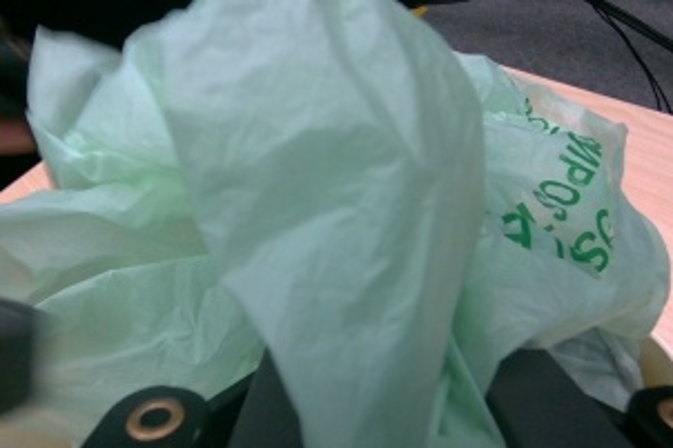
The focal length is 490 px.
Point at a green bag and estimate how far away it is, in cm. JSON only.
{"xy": [337, 201], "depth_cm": 7.1}
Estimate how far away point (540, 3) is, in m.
1.50
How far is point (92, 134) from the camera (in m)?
0.11
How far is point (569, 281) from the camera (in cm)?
8.1
